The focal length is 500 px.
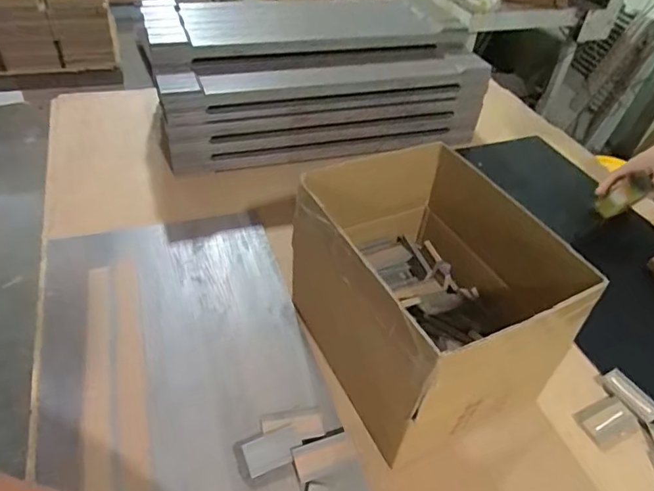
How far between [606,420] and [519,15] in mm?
2071

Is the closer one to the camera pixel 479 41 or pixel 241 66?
pixel 241 66

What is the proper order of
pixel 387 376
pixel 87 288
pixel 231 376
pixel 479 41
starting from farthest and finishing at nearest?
pixel 479 41 → pixel 87 288 → pixel 231 376 → pixel 387 376

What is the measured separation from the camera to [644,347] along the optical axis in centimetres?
98.9

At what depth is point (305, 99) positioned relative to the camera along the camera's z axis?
1018 mm

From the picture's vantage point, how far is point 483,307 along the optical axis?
708 millimetres

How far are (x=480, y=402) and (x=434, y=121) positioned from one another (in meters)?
0.735

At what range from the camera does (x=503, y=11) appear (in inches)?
86.64

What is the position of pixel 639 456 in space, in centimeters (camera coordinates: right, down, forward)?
(41.9, 28.3, 66.9)

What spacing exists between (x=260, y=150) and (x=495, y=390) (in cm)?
68.0

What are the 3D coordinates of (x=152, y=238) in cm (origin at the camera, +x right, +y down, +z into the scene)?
(-30.3, -1.1, 86.7)

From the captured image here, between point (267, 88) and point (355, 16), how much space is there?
35.5 centimetres

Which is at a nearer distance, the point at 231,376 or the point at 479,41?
the point at 231,376

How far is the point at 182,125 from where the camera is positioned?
95.3 centimetres

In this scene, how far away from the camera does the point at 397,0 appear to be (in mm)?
1240

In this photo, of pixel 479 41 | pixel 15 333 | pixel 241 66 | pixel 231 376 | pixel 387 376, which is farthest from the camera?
pixel 479 41

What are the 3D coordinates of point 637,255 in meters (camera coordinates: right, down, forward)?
(0.622, 0.020, 1.002)

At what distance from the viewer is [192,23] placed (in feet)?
3.439

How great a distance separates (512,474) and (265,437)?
31.6 centimetres

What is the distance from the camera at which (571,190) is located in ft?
3.428

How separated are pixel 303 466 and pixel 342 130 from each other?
712 mm

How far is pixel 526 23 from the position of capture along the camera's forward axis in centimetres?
232.7

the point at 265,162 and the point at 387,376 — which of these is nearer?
the point at 387,376
